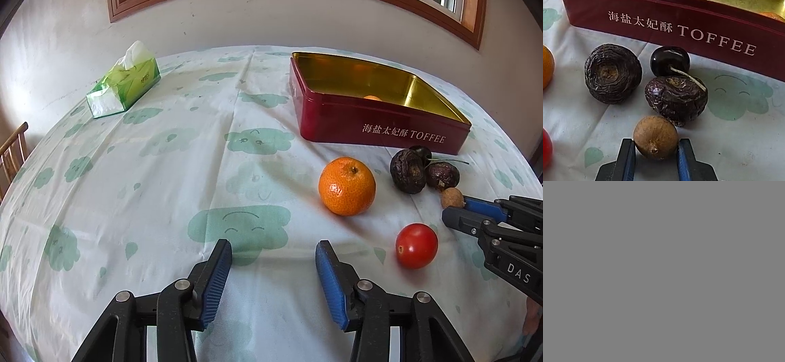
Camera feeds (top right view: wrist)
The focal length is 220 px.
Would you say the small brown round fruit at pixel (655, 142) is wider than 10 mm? yes
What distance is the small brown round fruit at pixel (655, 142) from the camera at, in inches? 4.4 in
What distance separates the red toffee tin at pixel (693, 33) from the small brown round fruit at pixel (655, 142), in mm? 90 mm
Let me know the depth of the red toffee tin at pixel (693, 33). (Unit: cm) 16.1 cm
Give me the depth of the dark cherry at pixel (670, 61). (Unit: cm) 14.7 cm
